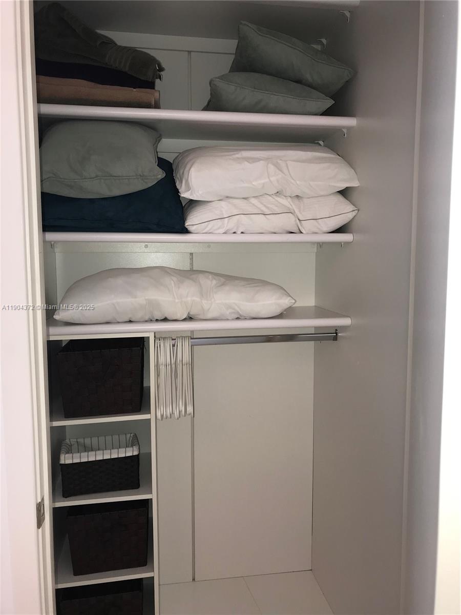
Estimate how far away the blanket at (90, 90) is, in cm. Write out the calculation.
Edges: (36, 89), (159, 96)
True size ~ 42.8 cm
Size in pixels = sqrt((159 - 36)**2 + (96 - 89)**2) = 123 px
Focal length ~ 500 px
Distance = focal length * true size / size in pixels = 500 * 42.8 / 123 = 174.0 cm
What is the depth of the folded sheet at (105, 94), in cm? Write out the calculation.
Edges: (36, 89), (159, 97)
True size ~ 43.0 cm
Size in pixels = sqrt((159 - 36)**2 + (97 - 89)**2) = 123 px
Distance = focal length * true size / size in pixels = 500 * 43.0 / 123 = 174.8 cm
